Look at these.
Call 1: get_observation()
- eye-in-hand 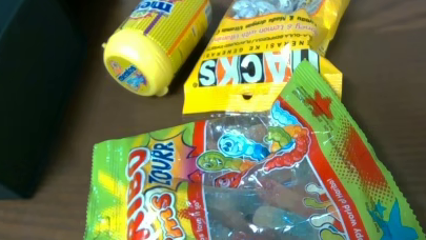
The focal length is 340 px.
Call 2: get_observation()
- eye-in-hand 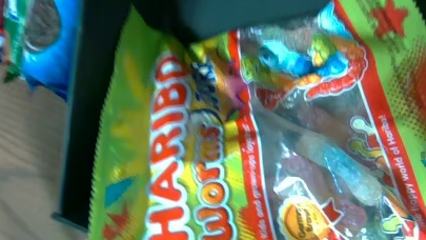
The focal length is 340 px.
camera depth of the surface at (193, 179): 16.4 cm
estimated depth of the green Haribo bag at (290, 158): 15.9 cm
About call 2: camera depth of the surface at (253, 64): 19.1 cm
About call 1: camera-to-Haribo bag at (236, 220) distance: 18.1 cm
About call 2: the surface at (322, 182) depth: 15.2 cm
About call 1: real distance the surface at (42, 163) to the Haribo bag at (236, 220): 17.1 cm
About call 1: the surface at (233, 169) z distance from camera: 20.7 cm
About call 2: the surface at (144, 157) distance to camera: 16.9 cm
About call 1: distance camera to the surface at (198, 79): 25.4 cm
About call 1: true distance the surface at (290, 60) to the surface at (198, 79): 6.8 cm
